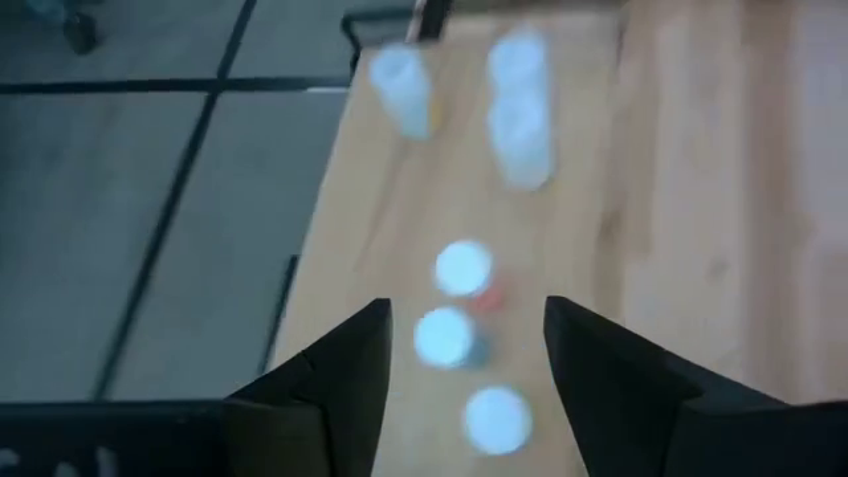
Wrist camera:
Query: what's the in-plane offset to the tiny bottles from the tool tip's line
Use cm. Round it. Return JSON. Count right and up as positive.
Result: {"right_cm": 0, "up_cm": -5}
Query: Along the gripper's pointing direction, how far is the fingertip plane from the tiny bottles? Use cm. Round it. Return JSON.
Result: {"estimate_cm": 7}
